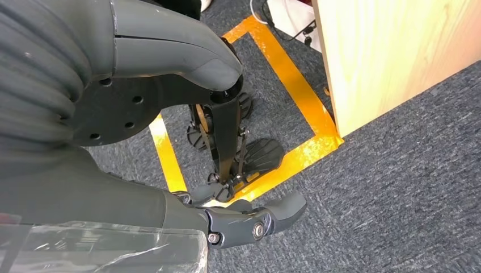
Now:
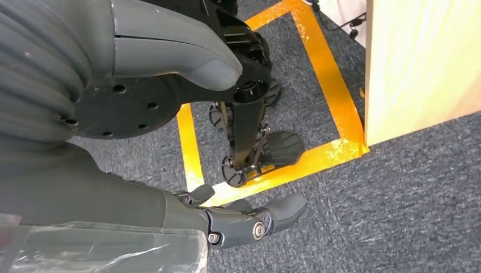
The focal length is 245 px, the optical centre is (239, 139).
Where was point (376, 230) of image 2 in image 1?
[366, 214]
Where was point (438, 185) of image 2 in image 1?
[410, 160]
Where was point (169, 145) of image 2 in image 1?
[151, 174]
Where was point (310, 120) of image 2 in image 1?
[285, 124]
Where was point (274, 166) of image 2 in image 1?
[259, 173]
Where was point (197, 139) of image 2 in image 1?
[178, 163]
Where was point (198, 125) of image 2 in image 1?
[178, 150]
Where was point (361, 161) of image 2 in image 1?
[339, 153]
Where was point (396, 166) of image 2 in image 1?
[370, 151]
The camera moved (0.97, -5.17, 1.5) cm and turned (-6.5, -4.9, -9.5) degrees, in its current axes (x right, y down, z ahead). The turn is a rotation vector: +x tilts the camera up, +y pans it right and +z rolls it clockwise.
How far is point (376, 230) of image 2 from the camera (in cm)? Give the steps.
Same point in image 1: (366, 214)
Lens distortion: small
With the camera's turn undone = (366, 214) rotated by (6.5, 4.9, 9.5) degrees = (377, 209)
Parallax in y = 209 − 230 = -21 px
Pixels from centre = 209 − 139 = 70 px
Depth = (focal length × move down − pixels from centre × move ahead) / parallax = (245 × (-5.17) − 70 × 1.5) / (-21) = (-1266.65 − 105) / (-21) = -1371.65 / (-21) = 65.3 cm
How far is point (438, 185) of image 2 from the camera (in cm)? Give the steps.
Same point in image 1: (410, 160)
Lens distortion: small
With the camera's turn undone = (410, 160) rotated by (6.5, 4.9, 9.5) degrees = (437, 164)
Parallax in y = 164 − 185 = -21 px
Pixels from centre = 164 − 139 = 25 px
Depth = (focal length × move down − pixels from centre × move ahead) / parallax = (245 × (-5.17) − 25 × 1.5) / (-21) = (-1266.65 − 37.5) / (-21) = -1304.15 / (-21) = 62.1 cm
